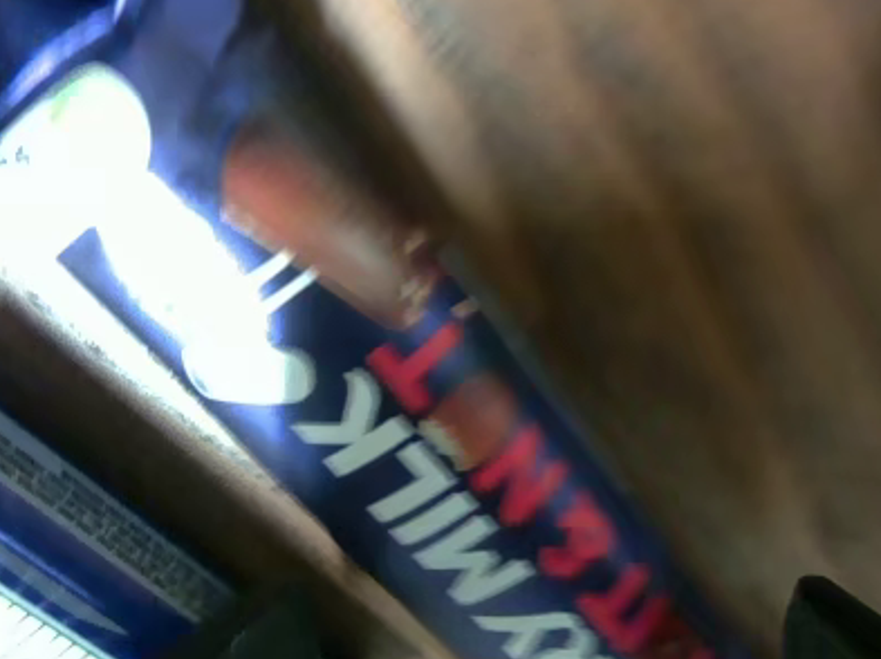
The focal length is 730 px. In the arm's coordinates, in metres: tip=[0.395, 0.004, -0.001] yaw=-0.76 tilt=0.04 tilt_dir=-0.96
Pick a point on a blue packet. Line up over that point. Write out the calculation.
Blue packet: pixel (135, 110)
Spot straight below the gripper: (533, 615)
Gap right in the image: about -0.034 m
Gap up in the image: about 0.065 m
Image right, in the arm's axes = (cos(yaw), sin(yaw)) = (cos(-0.76), sin(-0.76)) = (0.725, -0.689)
Image up, in the arm's axes = (-sin(yaw), cos(yaw)) = (0.689, 0.725)
Move = gap right * image right + gap up * image up = -0.034 * (0.725, -0.689) + 0.065 * (0.689, 0.725) = (0.020, 0.071) m
Goal = tip + move = (0.395, 0.004) + (0.020, 0.071) = (0.415, 0.075) m
Length of the move = sqrt(0.020^2 + 0.071^2) = 0.074 m
Lined up before moving (within 0.02 m)? 0.074 >= 0.02, so no
